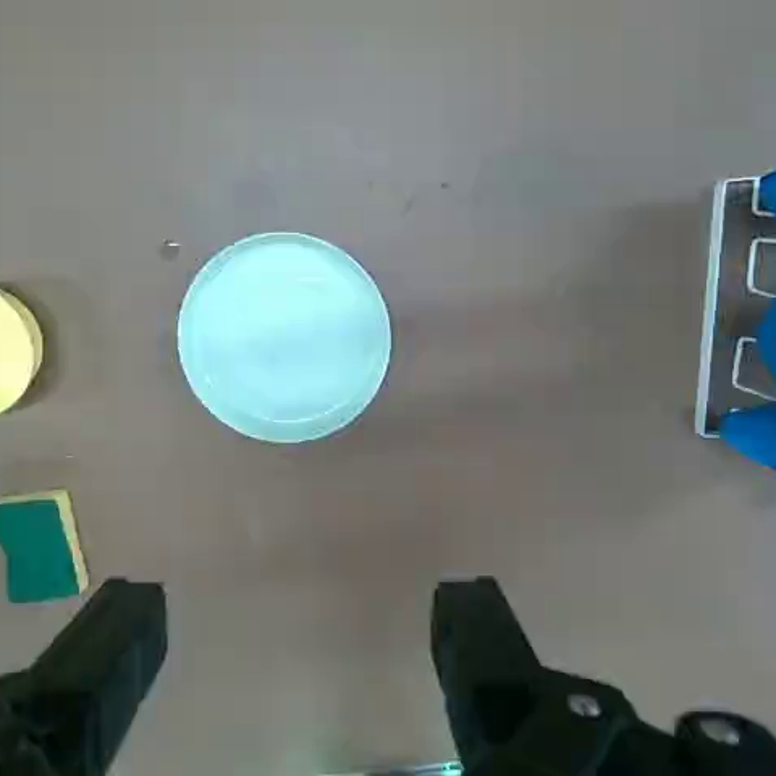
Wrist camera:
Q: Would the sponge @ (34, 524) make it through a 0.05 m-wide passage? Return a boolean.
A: False
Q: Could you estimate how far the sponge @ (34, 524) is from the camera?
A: That's 579 mm.
